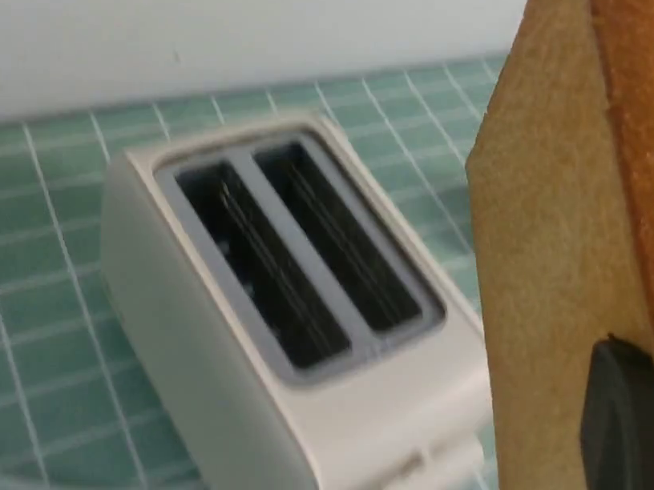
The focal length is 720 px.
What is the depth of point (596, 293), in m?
0.112
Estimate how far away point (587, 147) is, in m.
0.111
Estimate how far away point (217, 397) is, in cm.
34.6
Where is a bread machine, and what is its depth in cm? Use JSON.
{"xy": [175, 330], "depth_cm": 36.5}
